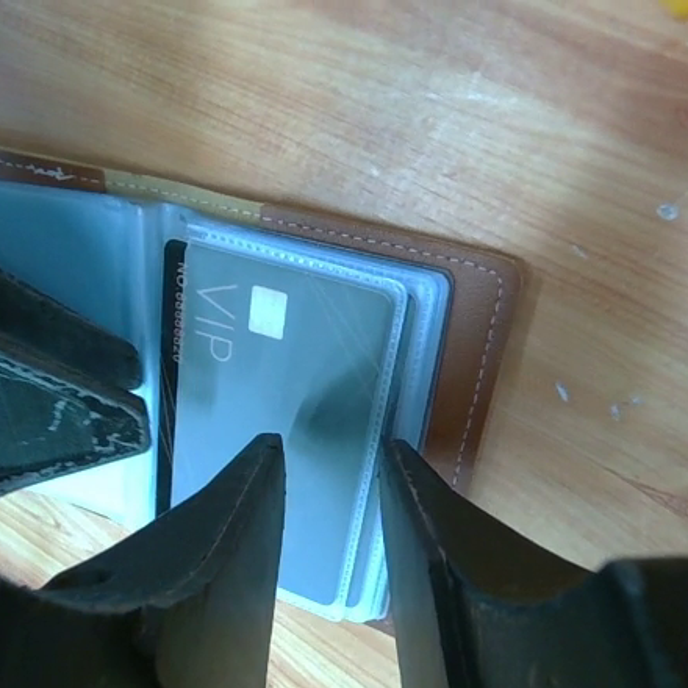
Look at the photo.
Input: Work out how far the gripper fingertips are from the brown cover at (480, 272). Give it in millimetres. Just the number.
Output: 53
